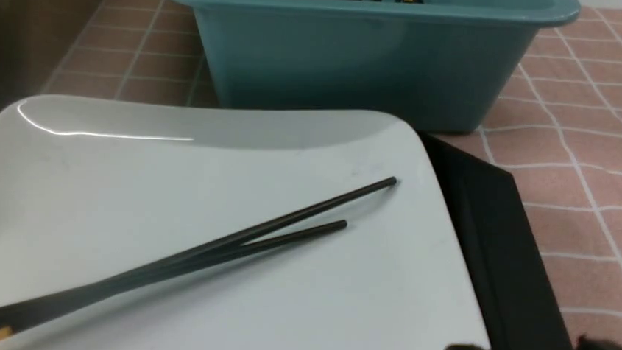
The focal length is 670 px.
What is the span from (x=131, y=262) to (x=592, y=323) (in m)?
0.220

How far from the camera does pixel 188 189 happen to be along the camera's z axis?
0.364 m

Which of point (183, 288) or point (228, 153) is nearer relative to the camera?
point (183, 288)

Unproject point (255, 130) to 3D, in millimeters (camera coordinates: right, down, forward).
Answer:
(-34, -27, 406)

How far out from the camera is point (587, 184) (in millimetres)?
407

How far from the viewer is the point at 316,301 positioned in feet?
1.004

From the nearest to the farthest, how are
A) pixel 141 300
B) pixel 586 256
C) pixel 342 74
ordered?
pixel 141 300 < pixel 586 256 < pixel 342 74

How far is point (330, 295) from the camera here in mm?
309

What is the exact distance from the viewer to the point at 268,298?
1.002 ft

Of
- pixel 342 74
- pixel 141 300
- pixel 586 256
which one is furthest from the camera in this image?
pixel 342 74

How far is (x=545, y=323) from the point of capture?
0.304 meters

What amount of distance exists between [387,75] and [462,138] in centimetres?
7.4

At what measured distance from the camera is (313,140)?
1.335 feet

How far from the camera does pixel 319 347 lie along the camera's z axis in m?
0.285

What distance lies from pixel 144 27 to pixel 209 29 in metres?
0.172

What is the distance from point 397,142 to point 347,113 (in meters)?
0.036

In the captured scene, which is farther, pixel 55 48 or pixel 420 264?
pixel 55 48

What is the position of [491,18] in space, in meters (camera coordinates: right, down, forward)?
(0.095, -0.082, 0.364)

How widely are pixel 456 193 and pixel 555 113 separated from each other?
14.0cm

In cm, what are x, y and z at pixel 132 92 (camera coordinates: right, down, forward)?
(-12.1, -5.6, 45.4)

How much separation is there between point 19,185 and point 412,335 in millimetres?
218

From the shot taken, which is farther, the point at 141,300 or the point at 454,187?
the point at 454,187

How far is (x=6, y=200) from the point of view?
1.122 feet
